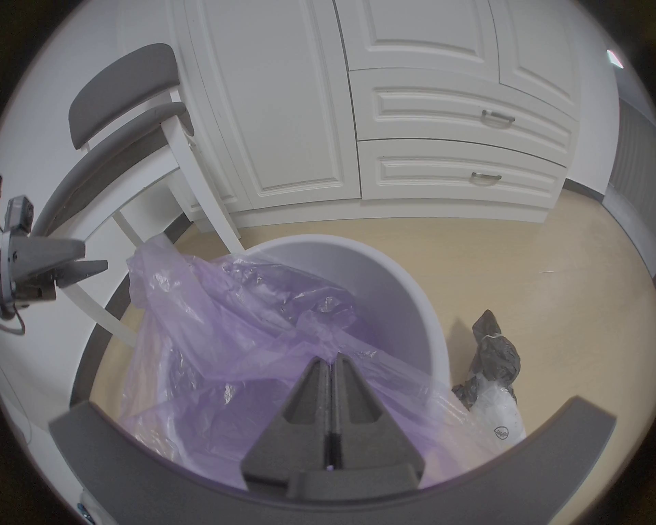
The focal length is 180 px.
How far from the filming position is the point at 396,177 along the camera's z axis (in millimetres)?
471

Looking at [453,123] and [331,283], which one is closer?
[331,283]

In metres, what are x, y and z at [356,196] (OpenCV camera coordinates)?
(0.090, -0.212, 0.540)

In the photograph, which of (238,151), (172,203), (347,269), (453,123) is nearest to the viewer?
(347,269)

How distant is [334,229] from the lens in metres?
0.596

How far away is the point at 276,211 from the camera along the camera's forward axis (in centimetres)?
63.4

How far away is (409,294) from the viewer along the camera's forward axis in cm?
12.0

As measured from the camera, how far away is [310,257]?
0.631 feet

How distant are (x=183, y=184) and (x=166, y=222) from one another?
1.183 feet

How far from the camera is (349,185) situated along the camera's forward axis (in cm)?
51.7

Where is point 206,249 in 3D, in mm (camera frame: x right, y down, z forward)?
(-524, -59, 667)

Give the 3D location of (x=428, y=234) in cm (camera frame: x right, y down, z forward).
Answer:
(31.1, -8.9, 50.1)

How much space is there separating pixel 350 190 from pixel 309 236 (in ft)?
1.339

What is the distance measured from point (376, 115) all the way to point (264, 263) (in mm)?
448

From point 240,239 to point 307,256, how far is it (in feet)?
1.931

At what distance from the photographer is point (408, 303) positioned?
121mm

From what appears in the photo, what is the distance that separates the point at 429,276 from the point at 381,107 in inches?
17.10

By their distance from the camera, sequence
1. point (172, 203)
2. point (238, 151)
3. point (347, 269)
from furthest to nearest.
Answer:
1. point (172, 203)
2. point (238, 151)
3. point (347, 269)

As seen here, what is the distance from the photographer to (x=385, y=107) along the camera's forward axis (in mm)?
336

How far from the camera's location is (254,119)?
39.3 cm

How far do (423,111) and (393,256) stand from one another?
1.278ft

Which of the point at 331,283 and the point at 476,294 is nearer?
the point at 331,283
